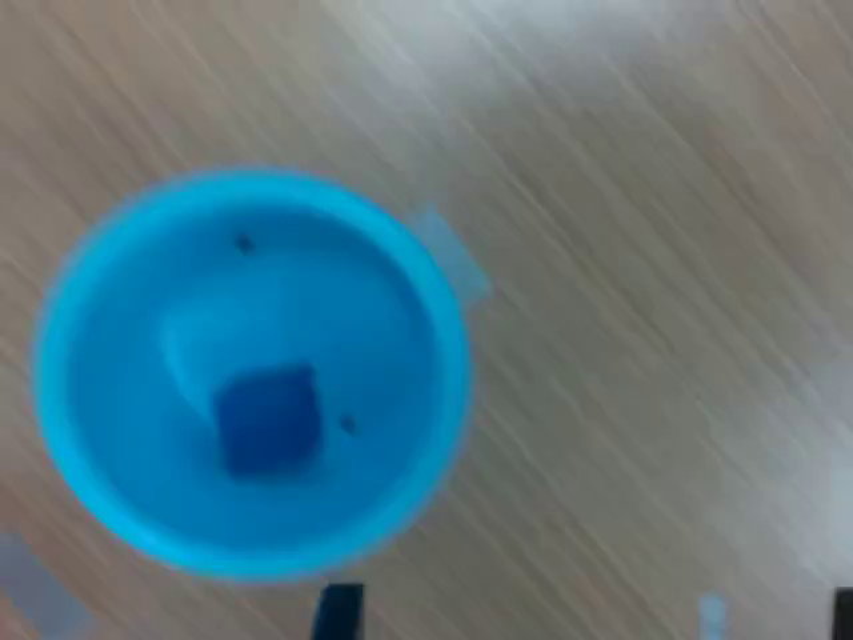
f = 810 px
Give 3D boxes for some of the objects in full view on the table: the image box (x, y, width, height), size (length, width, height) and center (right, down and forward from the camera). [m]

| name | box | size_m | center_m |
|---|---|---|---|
| blue bowl | [33, 169, 439, 411] | [0.096, 0.095, 0.077] | [-0.039, 0.009, 0.224] |

